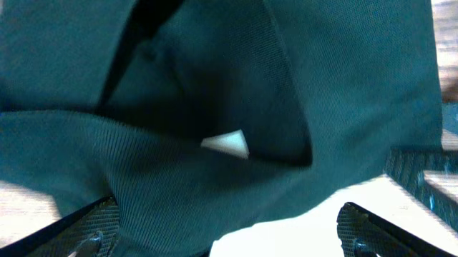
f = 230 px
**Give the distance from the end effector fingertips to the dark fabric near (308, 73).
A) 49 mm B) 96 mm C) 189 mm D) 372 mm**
B

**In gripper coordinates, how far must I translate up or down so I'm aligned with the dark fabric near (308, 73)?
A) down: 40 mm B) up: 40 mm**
B

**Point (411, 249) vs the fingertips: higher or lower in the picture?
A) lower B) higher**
A

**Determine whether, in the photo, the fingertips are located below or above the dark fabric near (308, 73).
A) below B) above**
A

